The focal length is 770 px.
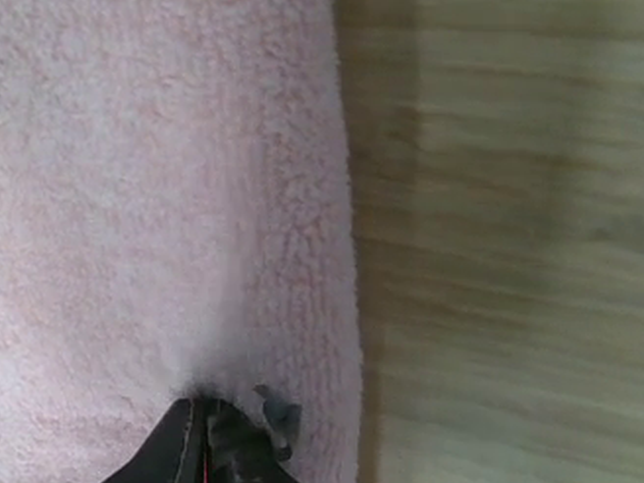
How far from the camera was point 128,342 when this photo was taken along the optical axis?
153 mm

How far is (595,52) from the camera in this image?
0.108 meters

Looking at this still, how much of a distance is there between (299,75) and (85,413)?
0.091m

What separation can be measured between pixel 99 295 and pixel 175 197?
30 millimetres

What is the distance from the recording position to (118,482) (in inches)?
3.77

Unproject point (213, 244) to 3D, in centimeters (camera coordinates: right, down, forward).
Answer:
(-2.0, 0.1, 13.8)

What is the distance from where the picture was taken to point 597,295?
121 millimetres

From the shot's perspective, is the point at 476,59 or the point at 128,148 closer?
the point at 476,59

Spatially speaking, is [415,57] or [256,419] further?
[256,419]

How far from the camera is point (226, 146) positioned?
13.0cm

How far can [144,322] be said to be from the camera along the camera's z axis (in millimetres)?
150

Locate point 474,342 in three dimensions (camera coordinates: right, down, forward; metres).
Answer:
(0.025, 0.017, 0.132)

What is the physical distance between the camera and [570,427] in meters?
0.132

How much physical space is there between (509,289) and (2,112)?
9.7cm

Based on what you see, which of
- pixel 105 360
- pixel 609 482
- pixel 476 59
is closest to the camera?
pixel 476 59

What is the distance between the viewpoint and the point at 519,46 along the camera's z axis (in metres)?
0.111

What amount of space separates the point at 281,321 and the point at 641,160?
0.062 m

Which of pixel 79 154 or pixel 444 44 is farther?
pixel 79 154

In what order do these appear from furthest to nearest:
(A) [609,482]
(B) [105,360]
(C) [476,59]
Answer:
1. (B) [105,360]
2. (A) [609,482]
3. (C) [476,59]

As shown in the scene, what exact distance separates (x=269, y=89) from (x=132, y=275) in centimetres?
4.7

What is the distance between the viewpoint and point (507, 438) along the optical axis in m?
0.137

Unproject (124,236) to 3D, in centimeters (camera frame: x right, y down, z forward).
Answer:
(-3.8, -0.1, 14.4)

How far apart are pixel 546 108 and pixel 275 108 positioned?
0.132 ft
